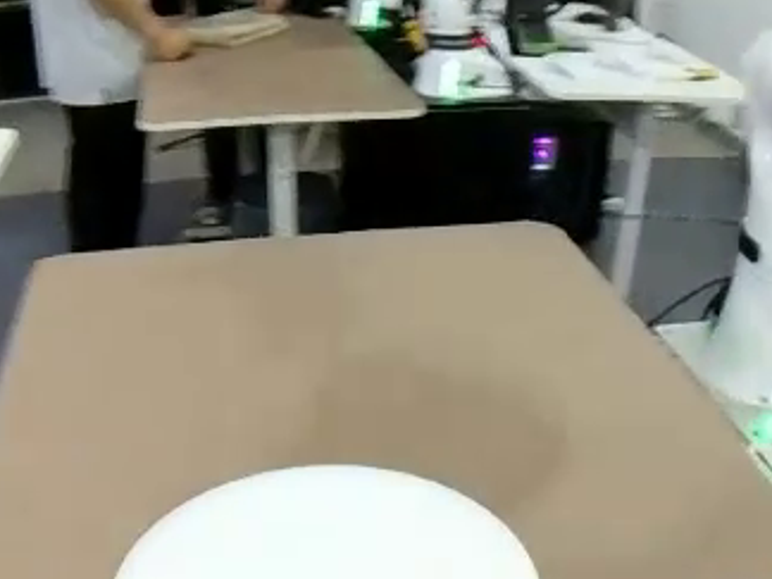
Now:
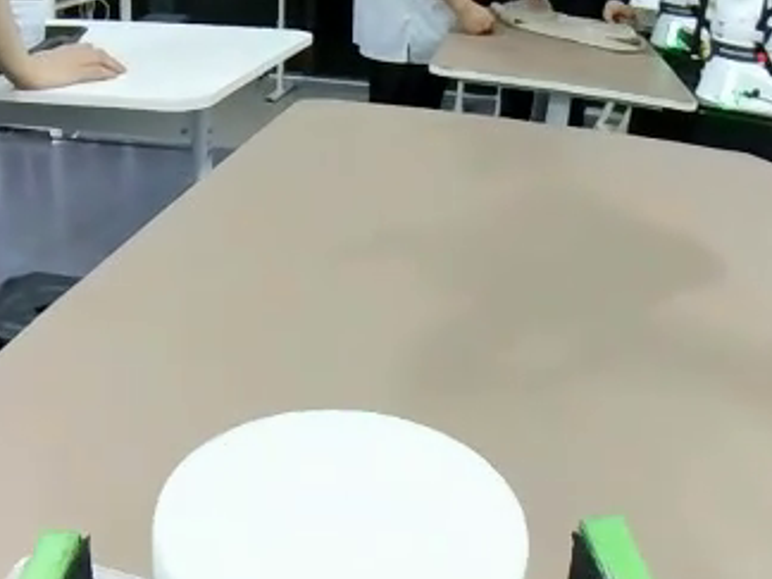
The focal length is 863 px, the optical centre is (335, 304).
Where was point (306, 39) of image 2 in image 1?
[14, 140]
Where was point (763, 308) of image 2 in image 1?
[629, 492]
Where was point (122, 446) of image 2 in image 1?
out of view
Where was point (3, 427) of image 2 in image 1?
out of view
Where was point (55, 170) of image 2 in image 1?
out of view
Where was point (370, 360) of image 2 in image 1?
out of view
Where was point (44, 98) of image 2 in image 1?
out of view
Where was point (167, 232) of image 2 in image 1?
out of view
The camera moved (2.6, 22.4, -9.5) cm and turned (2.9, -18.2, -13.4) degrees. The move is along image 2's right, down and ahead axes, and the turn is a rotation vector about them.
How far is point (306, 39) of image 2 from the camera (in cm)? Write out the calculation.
Match in image 1: (14, 140)
Lens distortion: too large to triangulate
Depth by eye ≈ 150.2 cm
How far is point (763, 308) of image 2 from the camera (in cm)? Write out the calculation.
Match in image 1: (629, 492)
Lens distortion: too large to triangulate
Depth by eye ≈ 58.1 cm
